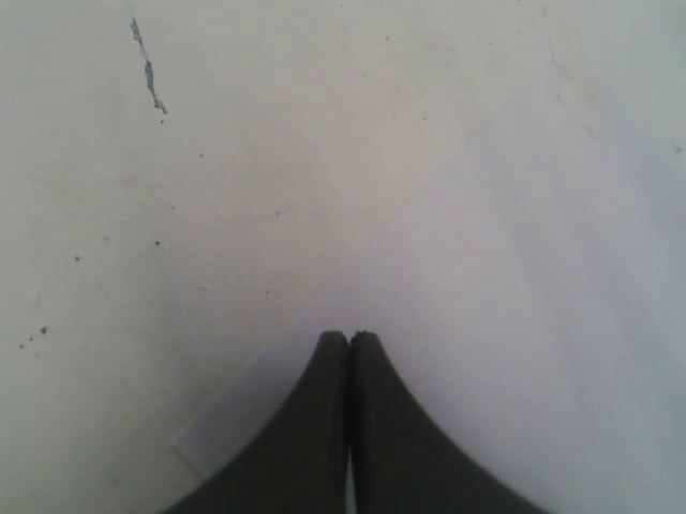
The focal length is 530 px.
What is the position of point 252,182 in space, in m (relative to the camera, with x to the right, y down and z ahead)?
(-0.025, -0.015, 0.152)

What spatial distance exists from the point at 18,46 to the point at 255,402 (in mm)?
111

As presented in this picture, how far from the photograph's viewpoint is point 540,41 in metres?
0.239

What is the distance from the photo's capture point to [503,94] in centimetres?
21.4

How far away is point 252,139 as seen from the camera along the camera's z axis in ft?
0.519

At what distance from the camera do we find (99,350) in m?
0.121

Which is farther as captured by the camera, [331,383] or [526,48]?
[526,48]

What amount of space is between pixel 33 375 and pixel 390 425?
0.081m

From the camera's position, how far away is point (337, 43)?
0.615ft

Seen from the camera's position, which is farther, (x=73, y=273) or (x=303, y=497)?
(x=73, y=273)

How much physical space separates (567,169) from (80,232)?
0.177 meters

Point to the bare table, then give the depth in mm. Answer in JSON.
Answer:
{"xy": [214, 214], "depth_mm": 145}

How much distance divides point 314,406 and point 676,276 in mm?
190

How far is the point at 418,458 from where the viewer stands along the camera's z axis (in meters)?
0.071

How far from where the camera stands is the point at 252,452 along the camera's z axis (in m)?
0.072

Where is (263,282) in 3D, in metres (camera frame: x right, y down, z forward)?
(-0.021, 0.013, 0.143)

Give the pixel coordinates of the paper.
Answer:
(515,321)

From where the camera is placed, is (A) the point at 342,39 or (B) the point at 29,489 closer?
(B) the point at 29,489

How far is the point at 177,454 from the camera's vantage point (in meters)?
0.119
